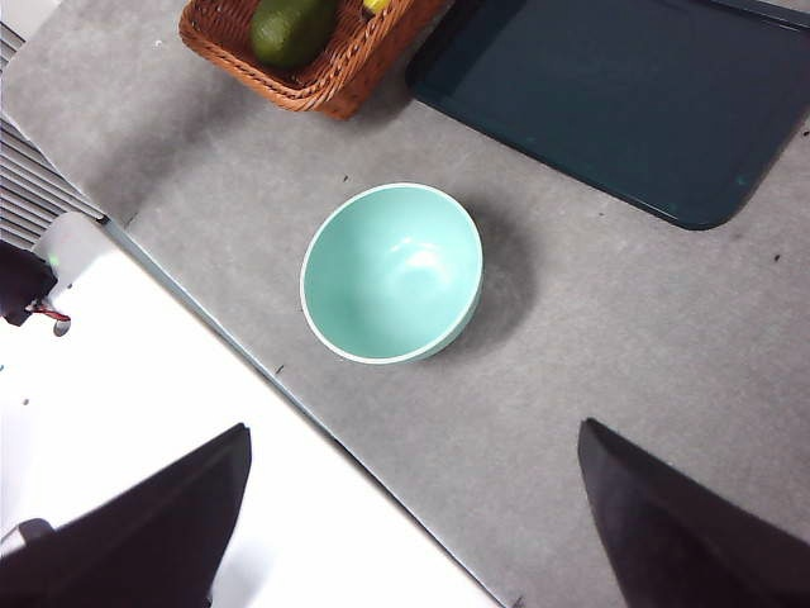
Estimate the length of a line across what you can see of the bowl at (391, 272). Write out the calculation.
True span ≈ 11.7 cm
Edges: (391, 184), (391, 362)
Span in pixels = 362 - 184 = 178 px
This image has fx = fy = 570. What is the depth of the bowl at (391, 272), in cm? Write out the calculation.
Distance from the camera = focal length · true span / span in pixels = 570 · 11.7 / 178 = 37.5 cm
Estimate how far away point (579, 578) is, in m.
0.315
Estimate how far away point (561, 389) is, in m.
0.350
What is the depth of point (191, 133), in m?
0.528
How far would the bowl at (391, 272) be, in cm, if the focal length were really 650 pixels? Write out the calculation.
Distance from the camera = focal length · true span / span in pixels = 650 · 11.7 / 178 = 42.7 cm
